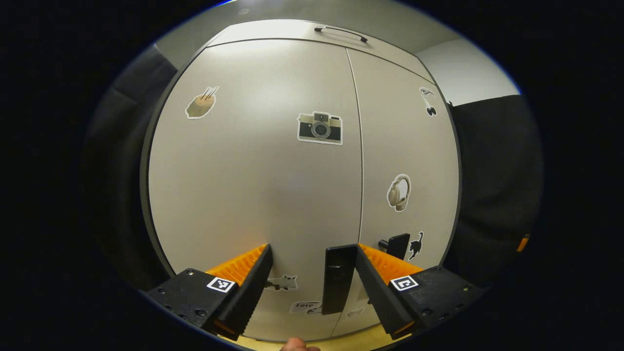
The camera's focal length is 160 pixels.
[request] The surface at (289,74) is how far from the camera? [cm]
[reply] That's 14.3 centimeters.
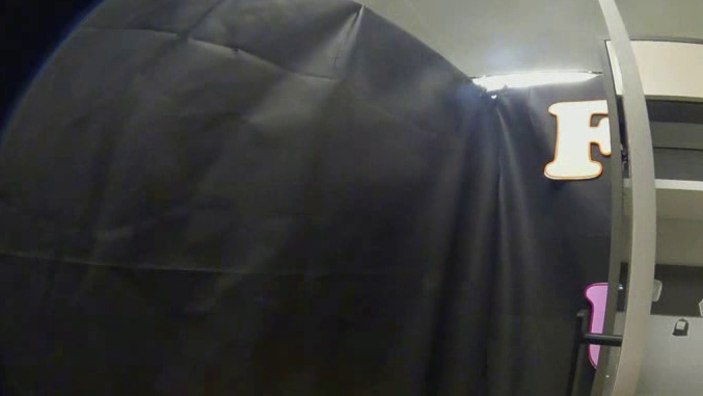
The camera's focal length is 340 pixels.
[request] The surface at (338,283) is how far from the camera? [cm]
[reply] That's 55.1 centimeters.
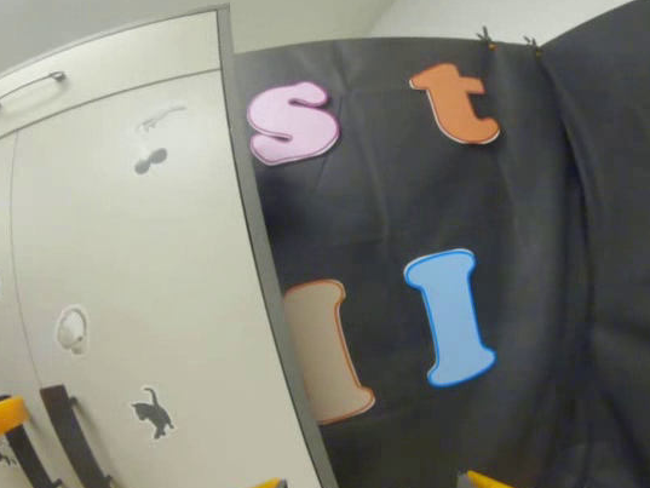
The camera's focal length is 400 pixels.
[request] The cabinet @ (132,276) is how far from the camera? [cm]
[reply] That's 33.8 centimeters.
